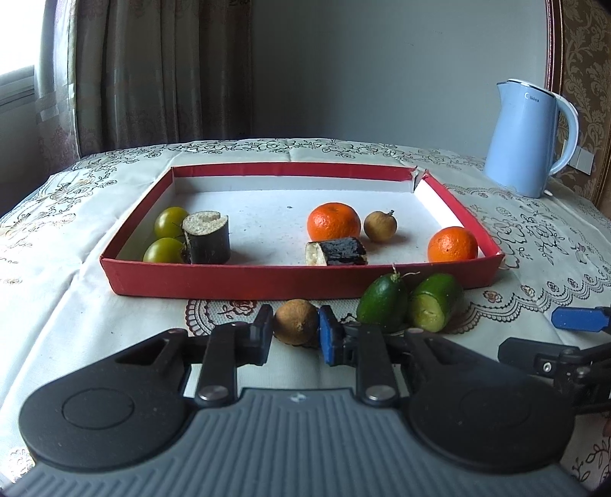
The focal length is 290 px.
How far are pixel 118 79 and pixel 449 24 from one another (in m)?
1.10

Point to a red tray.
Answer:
(267, 281)

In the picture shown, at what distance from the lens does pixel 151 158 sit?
0.44 m

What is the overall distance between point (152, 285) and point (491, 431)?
0.626 ft

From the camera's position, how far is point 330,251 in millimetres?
182

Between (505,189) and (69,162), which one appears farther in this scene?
(69,162)

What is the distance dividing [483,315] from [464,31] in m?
1.09

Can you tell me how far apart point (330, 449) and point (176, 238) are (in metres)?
0.20

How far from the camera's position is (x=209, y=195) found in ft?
1.03

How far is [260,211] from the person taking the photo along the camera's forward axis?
11.24 inches

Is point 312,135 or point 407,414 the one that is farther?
point 312,135

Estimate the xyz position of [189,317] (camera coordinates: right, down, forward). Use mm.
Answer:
(-70, 49, 170)

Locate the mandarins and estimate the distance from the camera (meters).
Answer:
(333, 222), 0.221 meters

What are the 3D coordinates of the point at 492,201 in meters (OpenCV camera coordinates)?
(0.312, -0.065, 0.375)

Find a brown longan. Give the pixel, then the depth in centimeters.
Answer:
[296,322], 13.6 centimeters

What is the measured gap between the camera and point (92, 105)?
0.49 m

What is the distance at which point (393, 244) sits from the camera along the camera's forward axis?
0.824ft

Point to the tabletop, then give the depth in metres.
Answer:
[76,306], 0.162 metres

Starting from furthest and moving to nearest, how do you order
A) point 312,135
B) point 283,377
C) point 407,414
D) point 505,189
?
point 312,135, point 505,189, point 283,377, point 407,414

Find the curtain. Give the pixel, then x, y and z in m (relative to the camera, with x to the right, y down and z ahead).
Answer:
(160, 73), at (-0.398, -0.492, 0.654)

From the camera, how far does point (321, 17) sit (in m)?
0.88

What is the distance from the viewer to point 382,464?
38mm
